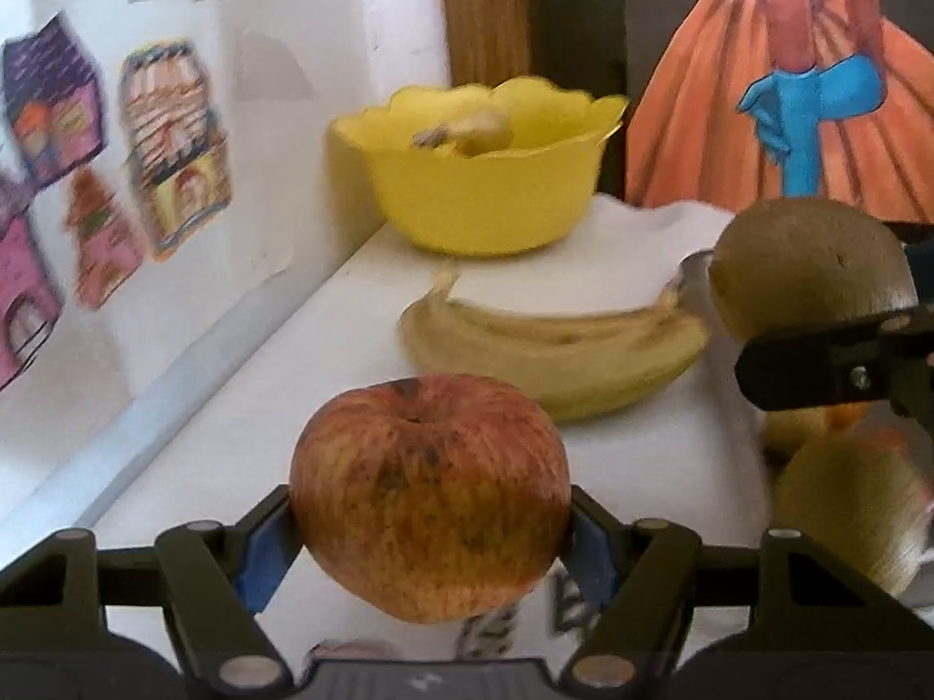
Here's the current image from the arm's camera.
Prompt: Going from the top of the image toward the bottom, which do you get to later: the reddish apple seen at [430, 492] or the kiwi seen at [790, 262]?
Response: The reddish apple.

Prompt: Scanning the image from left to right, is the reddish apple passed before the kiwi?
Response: Yes.

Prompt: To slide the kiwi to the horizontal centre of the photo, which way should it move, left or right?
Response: Left.

